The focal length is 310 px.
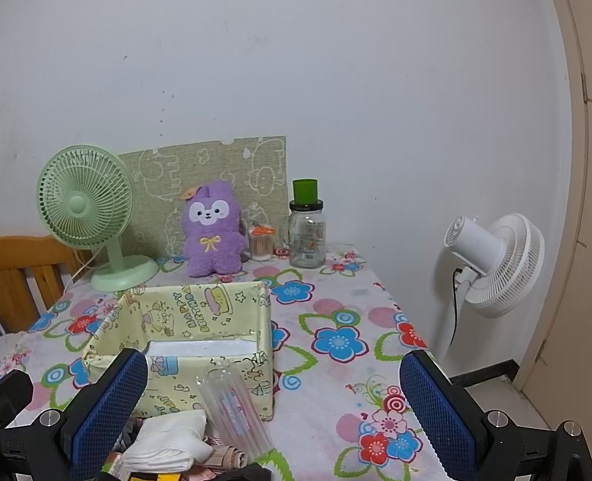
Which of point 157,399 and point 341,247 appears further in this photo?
point 341,247

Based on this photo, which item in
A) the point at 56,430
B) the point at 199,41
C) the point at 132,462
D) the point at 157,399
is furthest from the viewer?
the point at 199,41

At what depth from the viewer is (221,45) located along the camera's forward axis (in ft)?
2.044

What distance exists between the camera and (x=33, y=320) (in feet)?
2.422

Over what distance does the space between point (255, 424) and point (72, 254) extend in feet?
2.418

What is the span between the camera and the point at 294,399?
324 mm

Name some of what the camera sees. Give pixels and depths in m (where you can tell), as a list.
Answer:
- yellow cartoon-print fabric box (194, 318): 0.399 m
- purple plush toy (213, 229): 0.643 m
- white floor fan (496, 266): 0.663 m
- folded white cloth (169, 443): 0.200 m
- clear plastic sleeve (235, 412)

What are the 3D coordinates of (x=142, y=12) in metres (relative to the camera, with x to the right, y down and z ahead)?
(-0.368, -0.593, 0.555)

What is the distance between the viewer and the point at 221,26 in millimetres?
605

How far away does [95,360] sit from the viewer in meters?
0.241

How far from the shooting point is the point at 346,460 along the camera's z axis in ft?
0.794

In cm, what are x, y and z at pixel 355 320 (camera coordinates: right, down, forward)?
(9.5, 12.6, 47.5)

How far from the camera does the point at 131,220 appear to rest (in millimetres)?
726

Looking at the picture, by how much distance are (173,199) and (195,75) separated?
31.7 centimetres

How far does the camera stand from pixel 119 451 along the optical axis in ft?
0.685

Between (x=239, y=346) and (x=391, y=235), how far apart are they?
0.569 m

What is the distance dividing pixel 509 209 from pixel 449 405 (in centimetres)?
104.1
